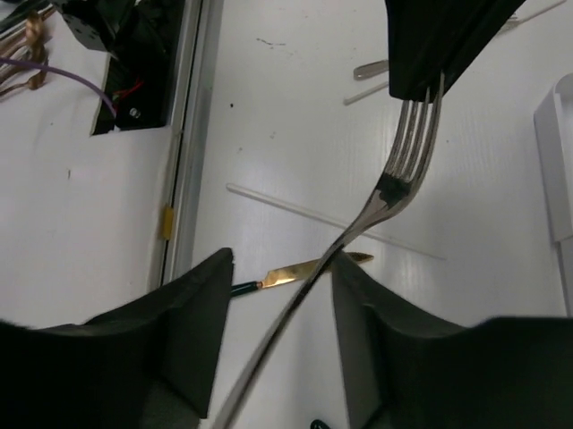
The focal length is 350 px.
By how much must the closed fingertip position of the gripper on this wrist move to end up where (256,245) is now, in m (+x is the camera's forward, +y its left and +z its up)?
(0.214, 0.033, -0.015)

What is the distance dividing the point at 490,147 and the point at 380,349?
0.32m

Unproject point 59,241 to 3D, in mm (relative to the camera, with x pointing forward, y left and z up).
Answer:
(427, 288, -37)

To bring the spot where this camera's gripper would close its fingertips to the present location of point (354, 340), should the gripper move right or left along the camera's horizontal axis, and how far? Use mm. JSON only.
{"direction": "right", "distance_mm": 21}

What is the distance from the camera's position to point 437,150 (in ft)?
1.11

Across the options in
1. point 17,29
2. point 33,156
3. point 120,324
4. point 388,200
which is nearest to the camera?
point 120,324

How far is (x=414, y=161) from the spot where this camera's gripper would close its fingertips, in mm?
66

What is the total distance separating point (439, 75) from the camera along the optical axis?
0.12 metres

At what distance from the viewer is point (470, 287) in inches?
11.87

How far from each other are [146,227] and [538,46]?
0.45 meters

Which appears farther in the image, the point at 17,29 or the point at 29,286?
the point at 17,29

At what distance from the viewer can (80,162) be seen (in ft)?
1.48

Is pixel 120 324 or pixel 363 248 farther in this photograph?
pixel 363 248

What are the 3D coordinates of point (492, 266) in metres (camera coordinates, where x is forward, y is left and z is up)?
(0.301, -0.171, -0.047)

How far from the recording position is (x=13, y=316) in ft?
1.37

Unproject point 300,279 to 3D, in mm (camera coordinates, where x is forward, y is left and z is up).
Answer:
(342, -6, -65)

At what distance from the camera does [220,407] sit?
332 mm

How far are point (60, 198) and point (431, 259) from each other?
445 millimetres

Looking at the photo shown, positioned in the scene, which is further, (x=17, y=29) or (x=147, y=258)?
(x=17, y=29)

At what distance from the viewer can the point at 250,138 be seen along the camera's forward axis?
39.7 centimetres

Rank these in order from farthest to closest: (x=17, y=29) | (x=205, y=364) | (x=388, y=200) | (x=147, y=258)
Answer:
(x=17, y=29)
(x=147, y=258)
(x=388, y=200)
(x=205, y=364)

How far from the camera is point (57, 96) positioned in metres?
0.49

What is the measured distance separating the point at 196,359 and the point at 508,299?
0.29 metres

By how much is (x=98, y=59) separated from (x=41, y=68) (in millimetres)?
71

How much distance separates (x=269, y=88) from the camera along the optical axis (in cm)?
40.7

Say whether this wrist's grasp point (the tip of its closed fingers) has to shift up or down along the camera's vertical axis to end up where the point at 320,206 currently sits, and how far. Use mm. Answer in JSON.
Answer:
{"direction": "up", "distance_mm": 24}

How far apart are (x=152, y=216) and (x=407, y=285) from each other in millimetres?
282
